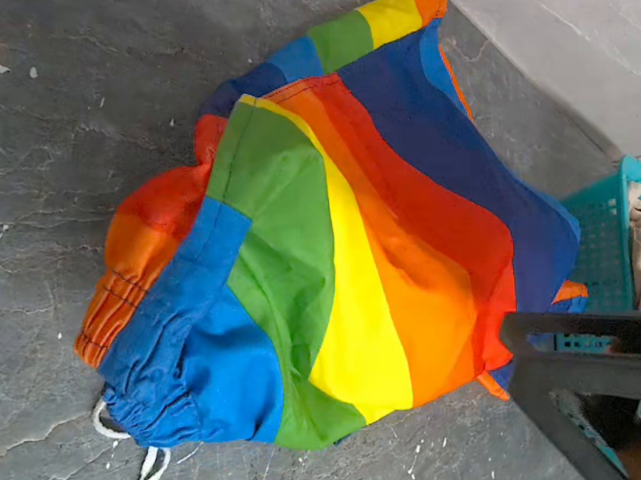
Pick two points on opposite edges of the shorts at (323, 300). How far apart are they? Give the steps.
Real size ≈ 20.7 cm
Opposite edges: (210, 101), (388, 415)
Apparent size = sqrt((388 - 210)^2 + (415 - 101)^2) = 361 px
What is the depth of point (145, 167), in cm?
29.9
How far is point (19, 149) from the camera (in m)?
0.256
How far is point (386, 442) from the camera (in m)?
0.409
